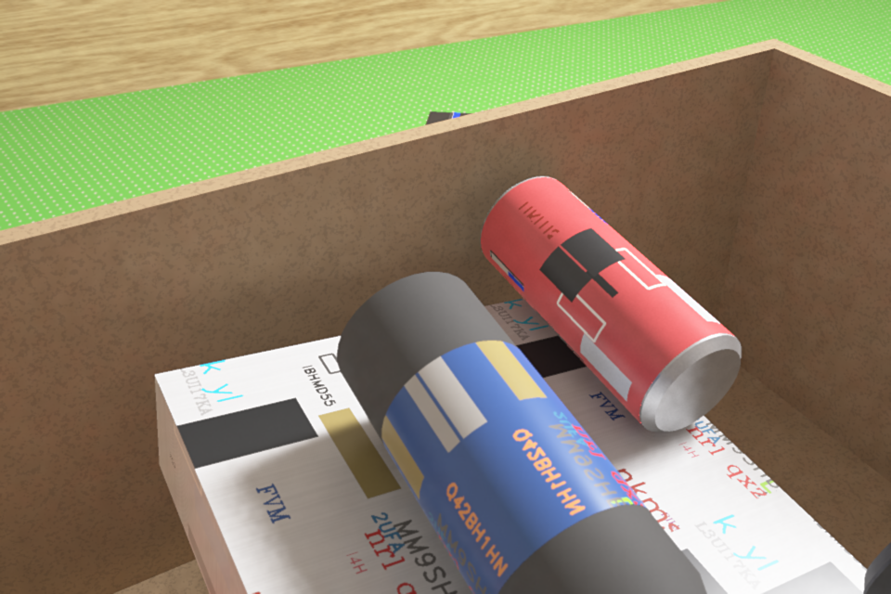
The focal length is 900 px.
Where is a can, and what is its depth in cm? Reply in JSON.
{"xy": [611, 305], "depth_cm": 37.8}
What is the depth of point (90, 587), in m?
0.46
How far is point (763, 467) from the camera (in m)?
0.54
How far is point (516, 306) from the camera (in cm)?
45.2
